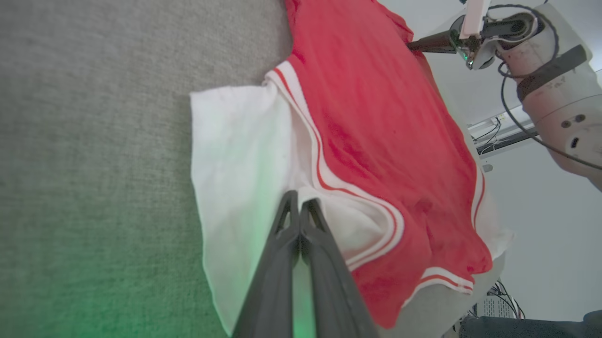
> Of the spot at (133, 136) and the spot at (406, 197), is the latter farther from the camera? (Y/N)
Y
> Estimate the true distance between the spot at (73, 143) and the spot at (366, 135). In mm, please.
161 millimeters
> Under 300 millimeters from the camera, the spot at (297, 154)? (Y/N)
Y
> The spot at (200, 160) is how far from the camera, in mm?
98 millimeters
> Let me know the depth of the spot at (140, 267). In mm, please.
83 millimeters
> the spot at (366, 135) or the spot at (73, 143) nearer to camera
the spot at (73, 143)
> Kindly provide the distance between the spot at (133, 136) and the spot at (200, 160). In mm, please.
26 millimeters
